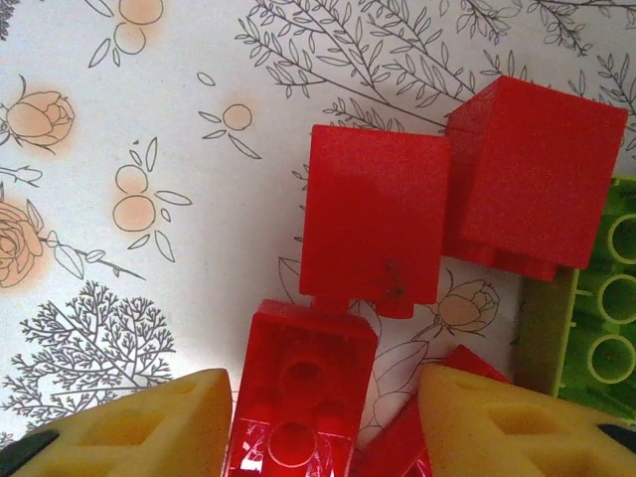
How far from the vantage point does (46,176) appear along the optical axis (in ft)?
0.376

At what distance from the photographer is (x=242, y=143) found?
11.6cm

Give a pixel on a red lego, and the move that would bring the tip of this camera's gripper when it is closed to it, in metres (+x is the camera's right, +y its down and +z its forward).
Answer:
(298, 388), offset (-0.007, 0.003, 0.006)

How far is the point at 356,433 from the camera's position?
0.099 meters

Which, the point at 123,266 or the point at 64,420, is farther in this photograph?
the point at 123,266

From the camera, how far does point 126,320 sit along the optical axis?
11.7 centimetres

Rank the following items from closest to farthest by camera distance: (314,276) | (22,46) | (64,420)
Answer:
(64,420) → (314,276) → (22,46)

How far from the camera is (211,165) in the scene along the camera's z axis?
11.6 centimetres

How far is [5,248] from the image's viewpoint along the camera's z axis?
0.378 ft

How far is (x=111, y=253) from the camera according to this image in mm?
116

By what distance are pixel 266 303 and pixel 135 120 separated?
0.220ft

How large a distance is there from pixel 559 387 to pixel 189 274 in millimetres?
108

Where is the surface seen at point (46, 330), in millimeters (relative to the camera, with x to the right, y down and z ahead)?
(-83, 28, 117)

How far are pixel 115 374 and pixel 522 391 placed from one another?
11.1 cm

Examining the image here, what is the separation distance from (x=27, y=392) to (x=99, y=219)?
58 mm

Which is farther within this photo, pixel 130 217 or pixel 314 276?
pixel 130 217

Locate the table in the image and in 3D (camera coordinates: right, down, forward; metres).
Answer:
(130, 318), at (-0.058, 0.024, 0.117)

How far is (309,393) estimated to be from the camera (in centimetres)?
9.9

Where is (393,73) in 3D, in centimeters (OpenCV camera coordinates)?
(2.2, -5.0, 11.7)
